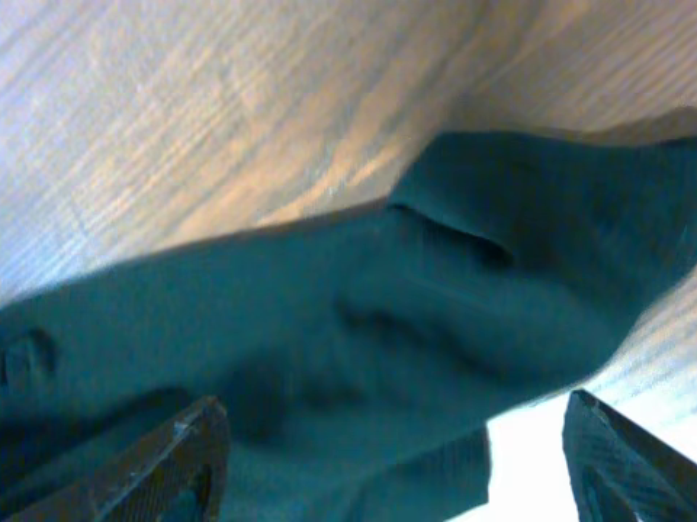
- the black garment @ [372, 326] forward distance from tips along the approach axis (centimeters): 13.2
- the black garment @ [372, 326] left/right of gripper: left
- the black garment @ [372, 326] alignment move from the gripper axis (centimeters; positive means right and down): (-1.1, 6.0)
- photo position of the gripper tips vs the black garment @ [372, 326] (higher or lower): lower
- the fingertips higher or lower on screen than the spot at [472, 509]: higher
